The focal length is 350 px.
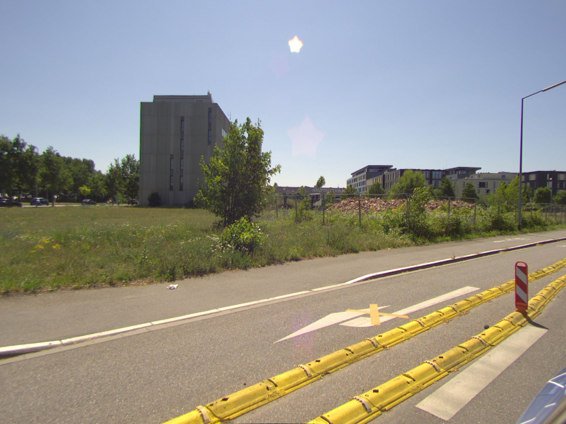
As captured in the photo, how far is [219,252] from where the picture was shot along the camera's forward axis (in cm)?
795

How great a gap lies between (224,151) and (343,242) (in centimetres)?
859

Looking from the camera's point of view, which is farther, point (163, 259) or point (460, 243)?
point (460, 243)

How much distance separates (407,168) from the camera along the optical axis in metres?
73.2

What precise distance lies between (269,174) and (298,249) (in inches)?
313

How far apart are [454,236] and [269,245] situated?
10.5m

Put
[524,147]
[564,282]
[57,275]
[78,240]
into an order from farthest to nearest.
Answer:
[524,147] → [78,240] → [564,282] → [57,275]

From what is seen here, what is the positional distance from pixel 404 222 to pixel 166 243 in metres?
9.52

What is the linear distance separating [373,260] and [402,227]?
555 centimetres

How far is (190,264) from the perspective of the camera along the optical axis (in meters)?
7.35

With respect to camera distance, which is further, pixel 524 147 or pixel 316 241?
pixel 524 147

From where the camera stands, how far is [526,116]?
2228 cm

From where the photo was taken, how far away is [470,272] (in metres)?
8.48

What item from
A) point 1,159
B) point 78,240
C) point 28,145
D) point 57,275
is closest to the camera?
point 57,275

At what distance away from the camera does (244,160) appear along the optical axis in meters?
16.3

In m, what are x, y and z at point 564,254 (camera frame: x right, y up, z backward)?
(9.73, -1.41, -12.31)

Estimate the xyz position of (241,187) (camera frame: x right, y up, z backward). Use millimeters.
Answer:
(-1939, 1132, -16433)

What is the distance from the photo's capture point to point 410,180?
69410 millimetres

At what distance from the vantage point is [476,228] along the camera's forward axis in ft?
61.1

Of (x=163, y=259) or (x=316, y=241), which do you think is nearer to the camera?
(x=163, y=259)

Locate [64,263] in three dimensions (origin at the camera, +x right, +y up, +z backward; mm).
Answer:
(-4359, -979, -6944)

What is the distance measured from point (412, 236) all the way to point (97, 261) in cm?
1095

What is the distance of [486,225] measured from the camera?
19.8 metres
